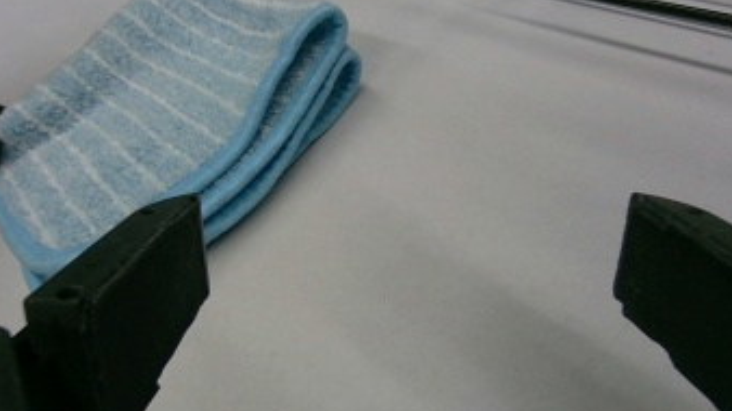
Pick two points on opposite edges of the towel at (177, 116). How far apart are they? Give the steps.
Real size ≈ 15.3 cm
Edge pixels: (18, 255), (310, 0)
Size in the image = √((310 − 18)² + (255 − 0)²) = 388 px
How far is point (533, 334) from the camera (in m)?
0.134
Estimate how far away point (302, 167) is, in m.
0.195
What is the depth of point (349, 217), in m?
0.174
